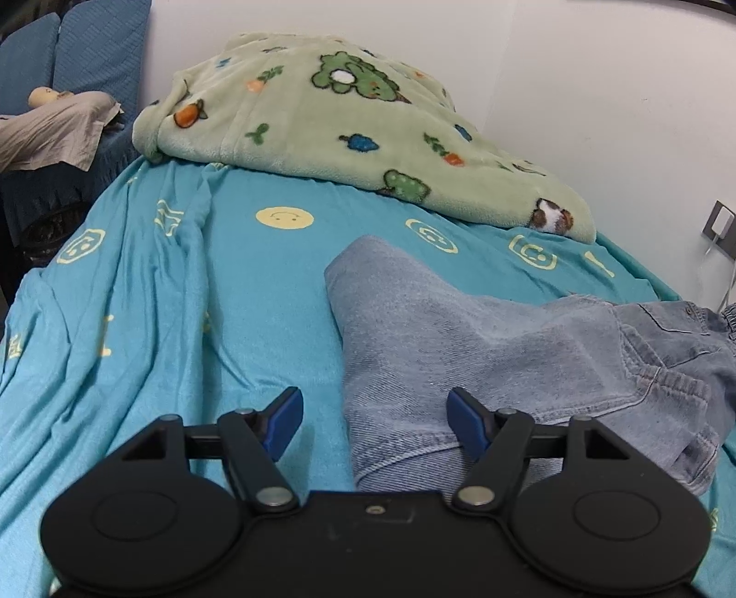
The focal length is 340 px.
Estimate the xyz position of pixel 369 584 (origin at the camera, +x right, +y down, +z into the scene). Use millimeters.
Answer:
(-1, 40, 40)

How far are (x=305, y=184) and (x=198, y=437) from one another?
1.477ft

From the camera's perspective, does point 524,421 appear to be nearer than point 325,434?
Yes

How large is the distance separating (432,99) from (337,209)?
1.549 ft

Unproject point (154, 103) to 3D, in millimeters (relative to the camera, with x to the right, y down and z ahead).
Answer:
(-385, -368, 413)

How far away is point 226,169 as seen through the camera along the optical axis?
459mm

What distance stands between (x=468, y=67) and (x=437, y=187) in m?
0.90

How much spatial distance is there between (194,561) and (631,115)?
1.02 m

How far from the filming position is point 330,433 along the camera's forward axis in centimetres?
18.7

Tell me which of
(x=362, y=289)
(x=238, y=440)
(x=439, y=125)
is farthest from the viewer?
(x=439, y=125)

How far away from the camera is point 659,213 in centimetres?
55.9

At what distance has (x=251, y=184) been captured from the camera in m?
0.44

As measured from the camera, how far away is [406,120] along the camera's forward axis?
1.763 feet

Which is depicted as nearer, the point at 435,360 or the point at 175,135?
the point at 435,360

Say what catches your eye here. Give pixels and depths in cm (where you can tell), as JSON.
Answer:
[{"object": "green fleece blanket", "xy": [350, 120], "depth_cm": 50.2}, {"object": "jeans", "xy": [483, 350]}, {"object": "bed", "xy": [258, 295], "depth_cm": 26.7}]

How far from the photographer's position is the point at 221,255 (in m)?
0.30

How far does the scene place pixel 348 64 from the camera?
0.55 metres

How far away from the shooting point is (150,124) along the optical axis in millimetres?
408
